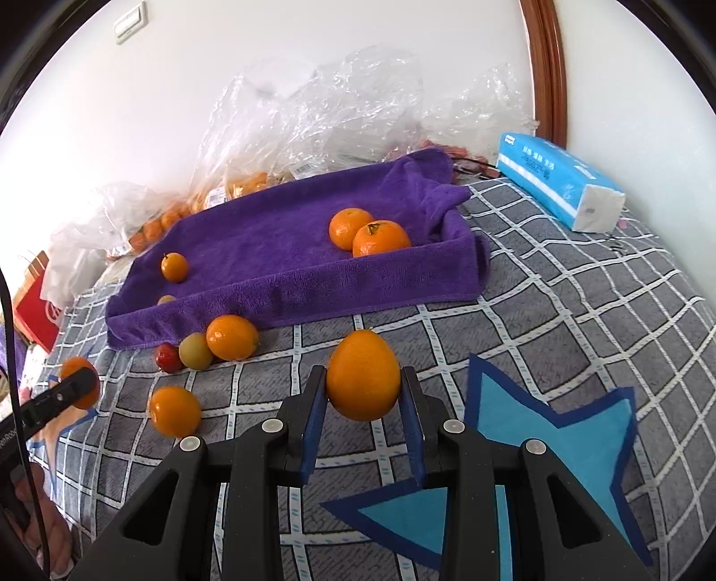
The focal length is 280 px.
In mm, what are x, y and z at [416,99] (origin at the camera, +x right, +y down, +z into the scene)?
(66, -251, 266)

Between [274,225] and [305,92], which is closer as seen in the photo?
[274,225]

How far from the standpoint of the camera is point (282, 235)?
27.8 cm

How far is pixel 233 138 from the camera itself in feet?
1.160

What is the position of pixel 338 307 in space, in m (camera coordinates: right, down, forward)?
(-0.016, 0.002, 0.179)

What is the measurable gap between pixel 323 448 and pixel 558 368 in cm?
13.2

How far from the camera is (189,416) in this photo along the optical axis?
0.127 meters

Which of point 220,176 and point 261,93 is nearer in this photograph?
point 261,93

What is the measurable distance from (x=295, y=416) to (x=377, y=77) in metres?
0.327

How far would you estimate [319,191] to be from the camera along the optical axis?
12.54 inches

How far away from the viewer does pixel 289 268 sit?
9.06 inches

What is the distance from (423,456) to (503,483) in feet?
0.091

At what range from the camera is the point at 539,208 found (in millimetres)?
224

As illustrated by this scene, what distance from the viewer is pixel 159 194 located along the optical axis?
37.2 centimetres

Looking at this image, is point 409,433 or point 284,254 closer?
point 409,433

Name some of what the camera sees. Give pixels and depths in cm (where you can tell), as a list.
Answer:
- red box (38,304)
- blue tissue pack (560,181): 19.9 cm
- green-yellow fruit (195,351): 16.0 cm
- orange (232,338): 16.0 cm
- red fruit (168,358): 16.4 cm

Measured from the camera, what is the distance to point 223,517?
9.0 centimetres

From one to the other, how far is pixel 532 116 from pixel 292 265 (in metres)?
0.568
